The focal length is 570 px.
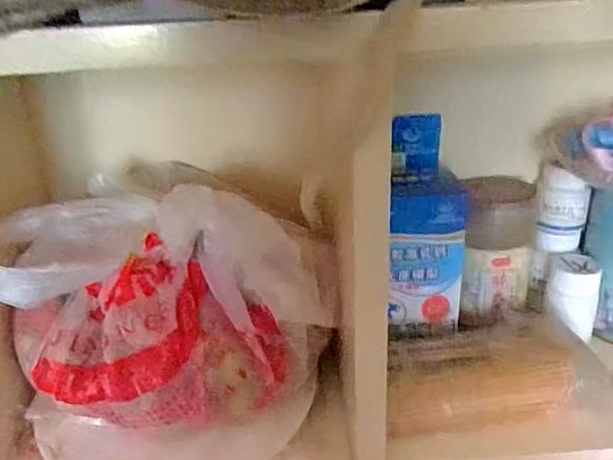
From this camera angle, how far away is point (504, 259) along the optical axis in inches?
17.42

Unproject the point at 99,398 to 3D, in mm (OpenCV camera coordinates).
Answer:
(-122, 100, 335)

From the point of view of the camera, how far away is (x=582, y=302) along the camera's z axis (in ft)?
1.47

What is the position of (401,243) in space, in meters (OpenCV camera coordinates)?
(0.070, 0.010, 0.418)

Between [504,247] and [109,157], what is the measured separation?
0.33 m

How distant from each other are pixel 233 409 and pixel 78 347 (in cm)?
10.3

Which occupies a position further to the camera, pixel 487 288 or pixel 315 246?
pixel 487 288

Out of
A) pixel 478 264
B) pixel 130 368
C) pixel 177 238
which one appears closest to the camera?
pixel 130 368

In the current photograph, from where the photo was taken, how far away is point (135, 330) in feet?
1.11

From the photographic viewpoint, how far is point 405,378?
382mm

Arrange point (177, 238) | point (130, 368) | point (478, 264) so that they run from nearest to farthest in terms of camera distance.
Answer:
point (130, 368)
point (177, 238)
point (478, 264)

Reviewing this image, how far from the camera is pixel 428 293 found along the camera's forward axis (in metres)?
0.44

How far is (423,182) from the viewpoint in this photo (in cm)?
42.6

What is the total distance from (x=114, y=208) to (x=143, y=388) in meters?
0.12

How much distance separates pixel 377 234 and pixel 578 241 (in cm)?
26.8

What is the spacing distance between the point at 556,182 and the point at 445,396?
0.20 m

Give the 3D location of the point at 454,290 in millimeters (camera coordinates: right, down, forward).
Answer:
(115, 47, 442)

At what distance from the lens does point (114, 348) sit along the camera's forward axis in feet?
1.09

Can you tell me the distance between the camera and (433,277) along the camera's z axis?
433mm

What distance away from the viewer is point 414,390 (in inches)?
14.89

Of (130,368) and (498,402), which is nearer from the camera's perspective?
(130,368)

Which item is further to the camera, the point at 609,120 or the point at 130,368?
the point at 609,120

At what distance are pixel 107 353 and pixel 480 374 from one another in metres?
0.24
